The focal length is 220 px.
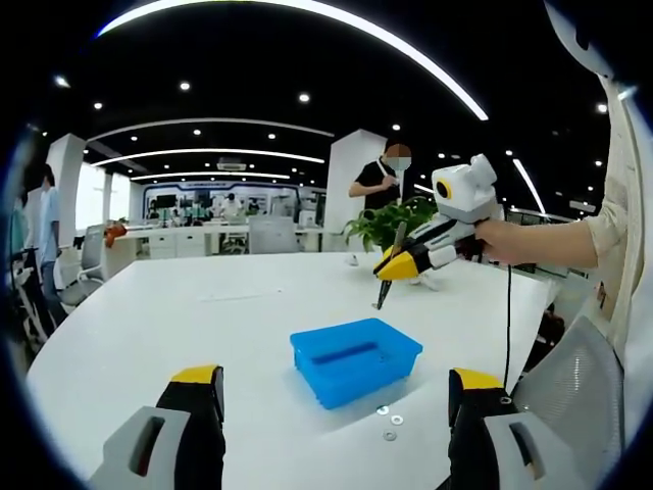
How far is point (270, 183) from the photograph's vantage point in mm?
4818

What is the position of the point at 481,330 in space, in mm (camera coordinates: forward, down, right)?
(436, 164, 356)

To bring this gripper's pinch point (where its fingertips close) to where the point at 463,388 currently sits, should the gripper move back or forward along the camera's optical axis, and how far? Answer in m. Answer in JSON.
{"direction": "back", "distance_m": 0.040}

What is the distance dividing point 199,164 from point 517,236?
19.250 ft

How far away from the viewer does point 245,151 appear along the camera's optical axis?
402.8 cm

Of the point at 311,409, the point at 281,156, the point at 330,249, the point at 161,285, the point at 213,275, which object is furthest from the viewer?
the point at 281,156

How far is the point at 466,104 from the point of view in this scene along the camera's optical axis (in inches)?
51.55

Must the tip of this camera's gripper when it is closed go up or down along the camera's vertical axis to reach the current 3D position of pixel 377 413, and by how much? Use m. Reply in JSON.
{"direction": "down", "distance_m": 0.128}

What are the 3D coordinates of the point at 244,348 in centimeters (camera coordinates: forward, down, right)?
(32.6, 14.4, -16.2)

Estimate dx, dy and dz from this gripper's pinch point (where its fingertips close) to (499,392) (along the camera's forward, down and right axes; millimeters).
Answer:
(-53, -2, 68)

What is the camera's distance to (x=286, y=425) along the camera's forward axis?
192mm

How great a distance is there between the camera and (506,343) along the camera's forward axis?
363mm

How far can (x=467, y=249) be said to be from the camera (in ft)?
0.78

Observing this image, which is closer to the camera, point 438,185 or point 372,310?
point 438,185

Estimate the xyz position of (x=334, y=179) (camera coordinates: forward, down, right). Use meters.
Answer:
(3.431, -1.438, -0.071)

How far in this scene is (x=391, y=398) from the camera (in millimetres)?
247

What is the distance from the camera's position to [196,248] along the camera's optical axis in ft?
7.07

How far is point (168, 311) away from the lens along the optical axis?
1.260ft

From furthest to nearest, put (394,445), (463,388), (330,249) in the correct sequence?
(330,249) > (394,445) > (463,388)

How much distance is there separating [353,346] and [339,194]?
3.19m

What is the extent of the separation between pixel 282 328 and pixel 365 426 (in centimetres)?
26.6

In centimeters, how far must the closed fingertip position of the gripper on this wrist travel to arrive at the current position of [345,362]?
22.6

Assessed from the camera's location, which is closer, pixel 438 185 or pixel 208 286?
pixel 438 185

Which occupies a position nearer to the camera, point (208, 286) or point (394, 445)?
point (394, 445)

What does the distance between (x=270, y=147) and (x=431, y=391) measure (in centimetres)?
510.5

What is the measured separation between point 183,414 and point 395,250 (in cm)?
25.9

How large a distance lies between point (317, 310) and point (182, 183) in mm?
5645
